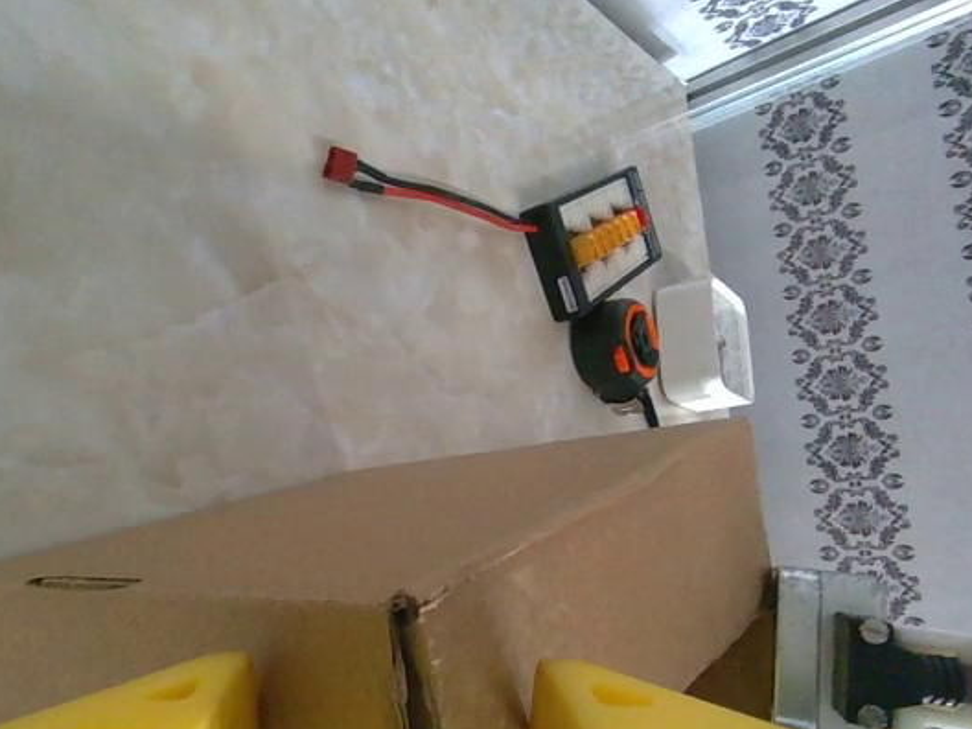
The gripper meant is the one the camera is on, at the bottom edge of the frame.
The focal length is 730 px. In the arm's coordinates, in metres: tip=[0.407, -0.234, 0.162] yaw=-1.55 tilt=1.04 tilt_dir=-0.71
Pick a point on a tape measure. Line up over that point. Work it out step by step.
Tape measure: pixel (617, 345)
Spot straight below the gripper: (395, 693)
Gap right in the picture ≈ 0.302 m
Gap up in the picture ≈ 0.156 m
Picture right, in the arm's axes = (cos(yaw), sin(yaw)) = (cos(-1.55), sin(-1.55)) = (0.021, -1.000)
Picture up, in the arm's axes = (-sin(yaw), cos(yaw)) = (1.000, 0.021)
Move = gap right · picture right + gap up · picture up = 0.302 · (0.021, -1.000) + 0.156 · (1.000, 0.021) = (0.162, -0.299) m
Goal = tip + move = (0.407, -0.234) + (0.162, -0.299) = (0.569, -0.533) m
Length of the move = √(0.162² + (-0.299)²) = 0.340 m
Lined up before moving (within 0.02 m)? 0.340 ≥ 0.02, so no
